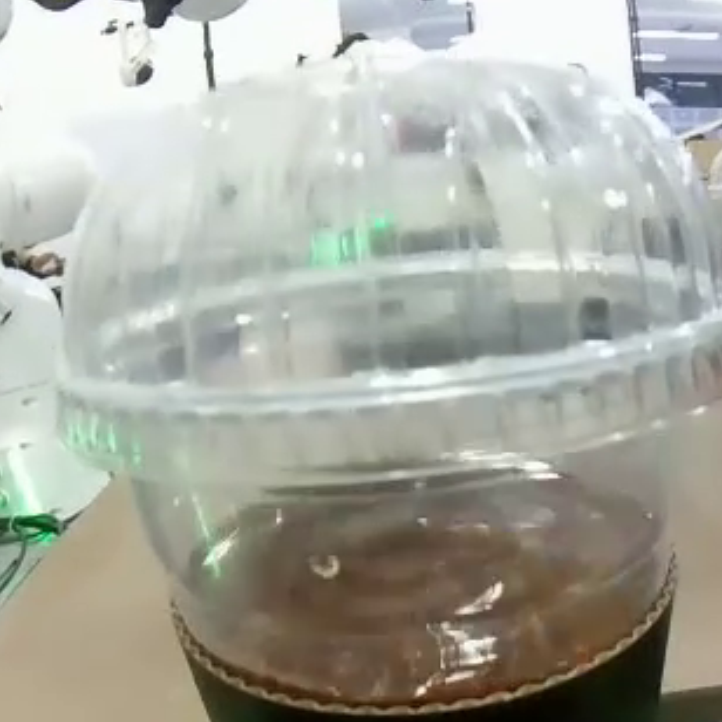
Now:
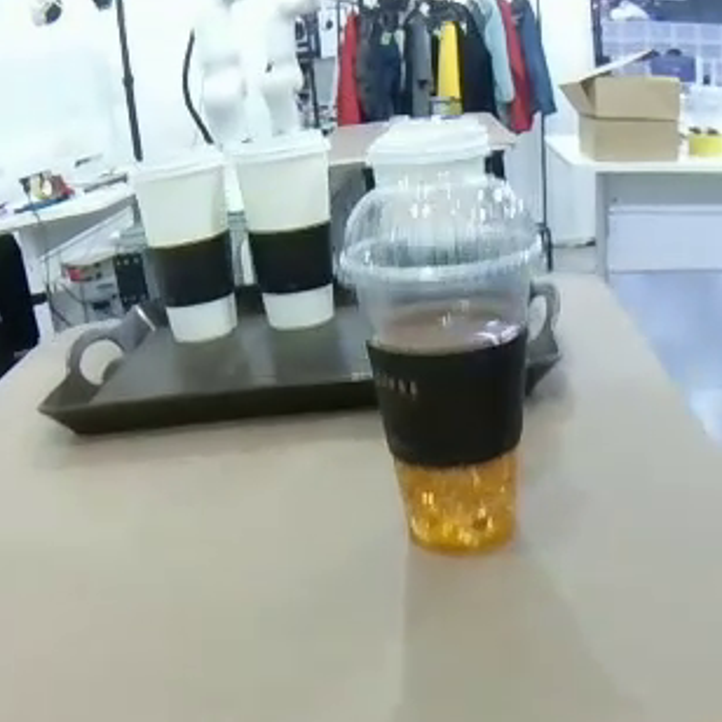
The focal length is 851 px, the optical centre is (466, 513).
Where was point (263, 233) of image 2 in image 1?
hidden
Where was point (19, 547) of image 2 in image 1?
hidden
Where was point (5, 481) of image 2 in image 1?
hidden
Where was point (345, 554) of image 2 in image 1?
[693, 435]
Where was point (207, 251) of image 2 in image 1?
hidden
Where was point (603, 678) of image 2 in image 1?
out of view
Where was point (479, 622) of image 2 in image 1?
out of view
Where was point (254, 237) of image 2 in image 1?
hidden
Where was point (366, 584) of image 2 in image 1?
out of view
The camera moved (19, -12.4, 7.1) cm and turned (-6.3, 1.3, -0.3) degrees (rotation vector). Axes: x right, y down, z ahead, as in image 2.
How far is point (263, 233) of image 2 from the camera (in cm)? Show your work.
In image 1: hidden, so can't triangulate
Estimated depth ≈ 69.5 cm
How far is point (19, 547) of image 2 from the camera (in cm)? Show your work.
In image 1: hidden, so can't triangulate
Estimated depth ≈ 45.8 cm
